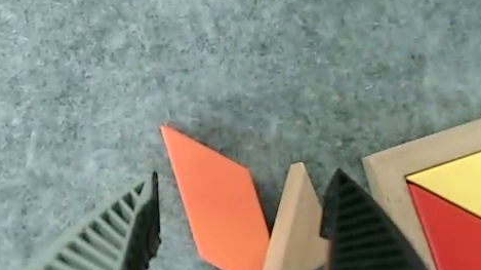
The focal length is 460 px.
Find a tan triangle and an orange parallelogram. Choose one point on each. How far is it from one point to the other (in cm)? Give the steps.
Tan triangle: at (296, 252), depth ≈ 15.7 cm
Orange parallelogram: at (216, 187), depth ≈ 16.0 cm
Difference across the image ≈ 3.5 cm
Depth difference = 16.0 − 15.7 = 0.3 cm
Straight-line distance = √(difference across the image² + depth difference²) = √(3.5² + 0.3²) = 3.5 cm
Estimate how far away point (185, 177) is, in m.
0.160
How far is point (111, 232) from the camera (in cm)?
10.1
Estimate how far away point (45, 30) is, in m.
0.172
